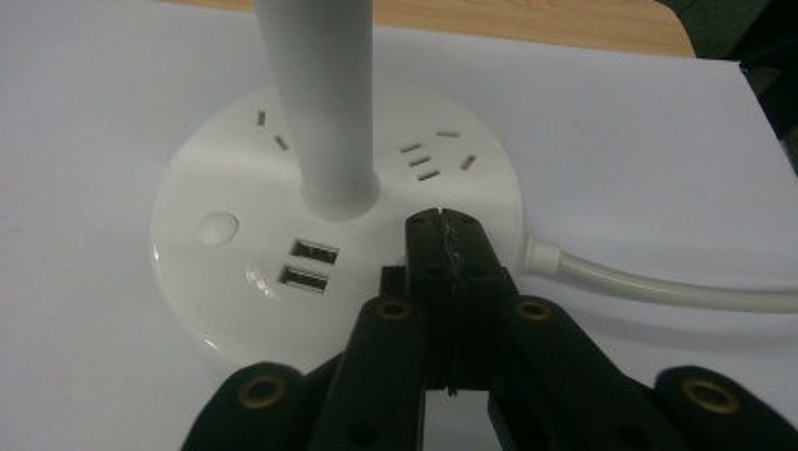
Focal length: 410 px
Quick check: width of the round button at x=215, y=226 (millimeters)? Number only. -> 12
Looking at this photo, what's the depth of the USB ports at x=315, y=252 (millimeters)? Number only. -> 119
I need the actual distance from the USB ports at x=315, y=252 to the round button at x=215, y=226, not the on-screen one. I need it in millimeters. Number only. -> 32
